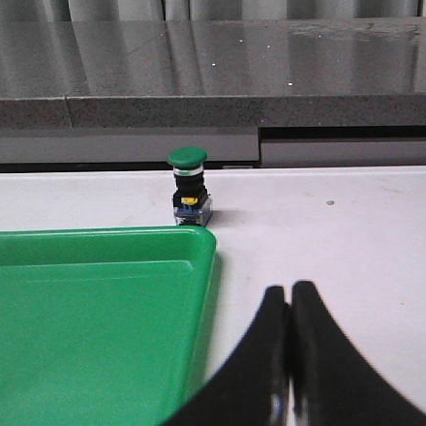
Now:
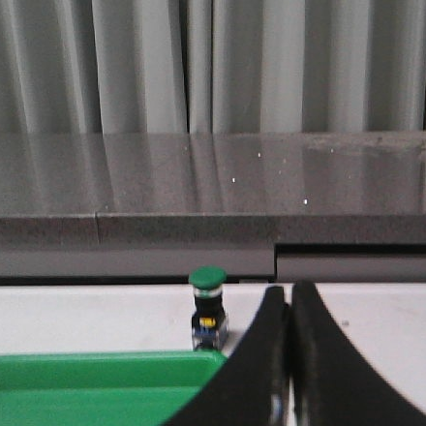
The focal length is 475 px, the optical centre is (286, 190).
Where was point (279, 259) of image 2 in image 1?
[263, 145]
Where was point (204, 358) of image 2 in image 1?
[188, 232]
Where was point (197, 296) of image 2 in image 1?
[177, 175]
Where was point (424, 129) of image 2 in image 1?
[418, 15]
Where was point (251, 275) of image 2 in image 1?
[234, 160]
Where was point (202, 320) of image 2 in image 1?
[184, 199]
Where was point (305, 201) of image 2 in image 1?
[290, 84]
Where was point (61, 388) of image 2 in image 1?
[42, 265]
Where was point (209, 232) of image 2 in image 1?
[189, 115]
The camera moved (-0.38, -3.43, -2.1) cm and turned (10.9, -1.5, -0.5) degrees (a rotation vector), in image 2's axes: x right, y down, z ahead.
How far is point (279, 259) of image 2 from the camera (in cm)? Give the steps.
Match in image 1: (263, 145)
Lens distortion: small
Without the rotation = (263, 145) rotated by (-10.9, 1.5, 0.5) degrees = (275, 235)
Disparity in y = 235 - 259 = -24 px
Pixels from centre = 235 - 190 = 45 px
Depth = (focal length · move down - pixels from centre · move ahead) / disparity = (475 · (-3.43) - 45 · (-2.1)) / (-24) = (-1629.25 - (-94.5)) / (-24) = -1534.75 / (-24) = 63.9 cm
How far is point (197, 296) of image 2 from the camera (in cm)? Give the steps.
Match in image 1: (177, 175)
Lens distortion: small
Without the rotation = (177, 175) rotated by (-10.9, 1.5, 0.5) degrees = (189, 265)
Disparity in y = 265 - 296 = -31 px
Pixels from centre = 265 - 190 = 75 px
Depth = (focal length · move down - pixels from centre · move ahead) / disparity = (475 · (-3.43) - 75 · (-2.1)) / (-31) = (-1629.25 - (-157.5)) / (-31) = -1471.75 / (-31) = 47.5 cm
